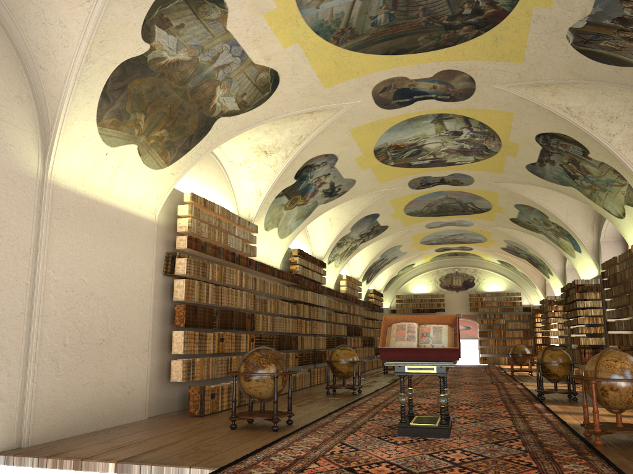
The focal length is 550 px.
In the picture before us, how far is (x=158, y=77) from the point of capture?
9.57m

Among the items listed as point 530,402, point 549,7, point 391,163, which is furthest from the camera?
point 391,163

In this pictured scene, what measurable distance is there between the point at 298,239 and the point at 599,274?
11.5 meters

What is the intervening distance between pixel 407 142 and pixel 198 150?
709 centimetres

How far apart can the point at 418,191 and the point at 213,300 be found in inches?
455

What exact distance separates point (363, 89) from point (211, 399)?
307 inches

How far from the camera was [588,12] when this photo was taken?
9033 mm

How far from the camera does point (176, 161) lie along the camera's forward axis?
1154 cm

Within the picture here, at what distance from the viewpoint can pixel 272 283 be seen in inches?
662

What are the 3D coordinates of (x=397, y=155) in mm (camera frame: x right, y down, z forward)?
(2581, -2952, 17536)

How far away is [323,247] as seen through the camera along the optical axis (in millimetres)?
23357

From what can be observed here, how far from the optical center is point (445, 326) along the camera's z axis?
29.4 ft

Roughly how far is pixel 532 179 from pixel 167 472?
1543 centimetres

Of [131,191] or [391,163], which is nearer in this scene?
[131,191]

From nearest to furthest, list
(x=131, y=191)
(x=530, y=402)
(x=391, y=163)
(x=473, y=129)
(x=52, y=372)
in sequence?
(x=52, y=372) < (x=131, y=191) < (x=530, y=402) < (x=473, y=129) < (x=391, y=163)

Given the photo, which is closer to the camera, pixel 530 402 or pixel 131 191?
pixel 131 191

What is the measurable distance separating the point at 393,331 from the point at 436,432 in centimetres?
170

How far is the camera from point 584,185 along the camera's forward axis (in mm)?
16184

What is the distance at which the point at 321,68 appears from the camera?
1160cm

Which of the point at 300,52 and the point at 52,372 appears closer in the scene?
the point at 52,372

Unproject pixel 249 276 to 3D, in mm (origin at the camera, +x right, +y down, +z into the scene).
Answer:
(-1841, 777, 15048)

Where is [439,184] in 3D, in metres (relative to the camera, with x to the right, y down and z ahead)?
(4.75, -2.43, 21.10)

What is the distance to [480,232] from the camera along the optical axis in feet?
96.6
